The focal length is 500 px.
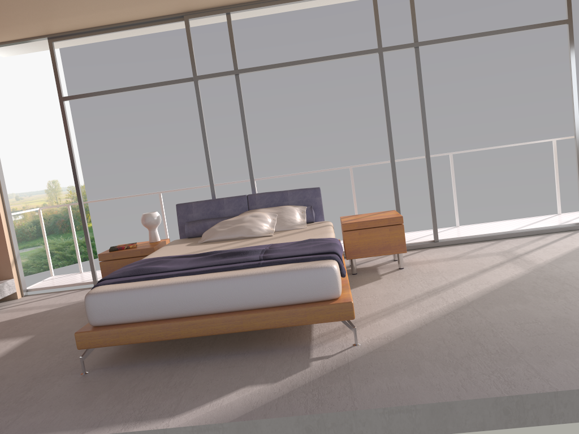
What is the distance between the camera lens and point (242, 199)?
18.8ft

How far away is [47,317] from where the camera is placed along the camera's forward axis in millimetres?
5284

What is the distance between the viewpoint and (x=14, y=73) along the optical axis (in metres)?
22.0

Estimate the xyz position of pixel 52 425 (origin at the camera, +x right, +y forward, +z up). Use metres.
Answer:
(-1.35, 2.85, -1.19)

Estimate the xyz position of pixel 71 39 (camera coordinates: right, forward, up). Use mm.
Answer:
(-2656, 6110, 2160)

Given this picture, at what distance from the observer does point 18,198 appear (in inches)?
870

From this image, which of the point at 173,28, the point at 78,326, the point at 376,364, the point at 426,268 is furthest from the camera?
the point at 173,28

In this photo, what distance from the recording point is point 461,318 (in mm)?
3635

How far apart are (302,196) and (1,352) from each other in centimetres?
326

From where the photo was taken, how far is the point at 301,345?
3535 millimetres

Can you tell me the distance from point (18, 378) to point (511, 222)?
5.78 meters

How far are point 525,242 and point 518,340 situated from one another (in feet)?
9.46

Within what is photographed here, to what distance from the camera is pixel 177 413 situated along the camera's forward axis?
9.16 feet

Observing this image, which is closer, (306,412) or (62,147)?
(306,412)

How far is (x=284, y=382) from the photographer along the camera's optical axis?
2988 millimetres

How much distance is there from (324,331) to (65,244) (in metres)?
22.5

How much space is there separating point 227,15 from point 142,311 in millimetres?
3893

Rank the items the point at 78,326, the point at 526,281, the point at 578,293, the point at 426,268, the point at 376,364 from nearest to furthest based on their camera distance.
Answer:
1. the point at 376,364
2. the point at 578,293
3. the point at 526,281
4. the point at 78,326
5. the point at 426,268

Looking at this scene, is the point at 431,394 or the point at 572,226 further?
the point at 572,226

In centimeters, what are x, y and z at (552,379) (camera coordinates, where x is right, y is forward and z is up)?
(136, 260, -84)

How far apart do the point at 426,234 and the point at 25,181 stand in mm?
20838

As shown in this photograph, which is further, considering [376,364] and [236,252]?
[236,252]

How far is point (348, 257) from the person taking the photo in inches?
206
